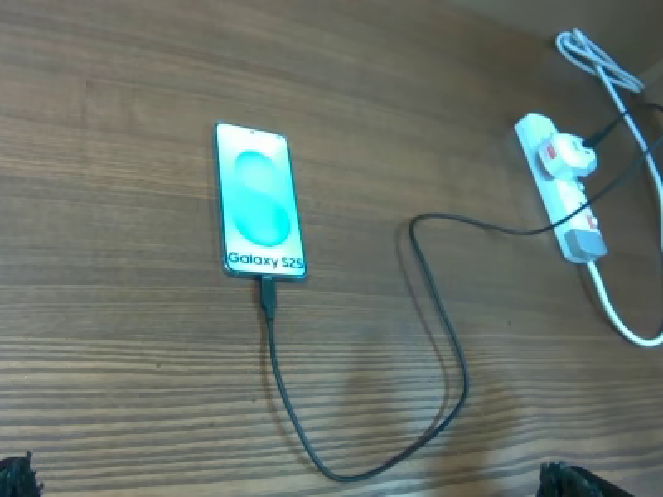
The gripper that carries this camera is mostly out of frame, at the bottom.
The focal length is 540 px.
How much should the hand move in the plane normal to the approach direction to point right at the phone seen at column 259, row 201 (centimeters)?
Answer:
It's 3.3 cm left and 5.1 cm down.
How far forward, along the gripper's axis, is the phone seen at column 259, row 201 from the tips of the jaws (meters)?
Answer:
0.367 m or so.
